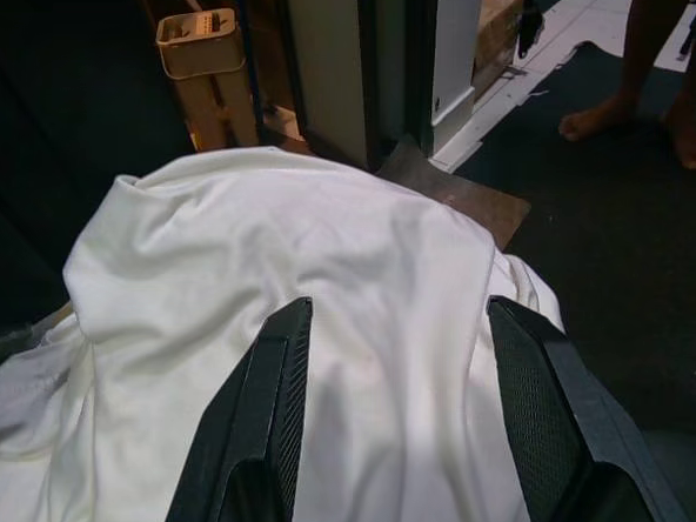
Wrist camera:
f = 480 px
Say the depth of the spot at pixel column 11, row 435. approx. 203 mm
Out of the spot at pixel column 195, row 162 and the spot at pixel column 19, row 222, which is closer in? the spot at pixel column 195, row 162
Give me the depth of the spot at pixel column 174, row 269. approx. 201 mm
I'm trying to tell which is farther from the camera, the spot at pixel column 51, row 99 or the spot at pixel column 339, row 207. the spot at pixel column 51, row 99
dist the spot at pixel column 51, row 99 to the spot at pixel column 195, row 162? approx. 107 mm
Need depth of the spot at pixel column 33, row 407 from the camera. approx. 211 mm
Please estimate how far the spot at pixel column 33, row 407 lies from the spot at pixel column 339, row 207. approx. 161 mm
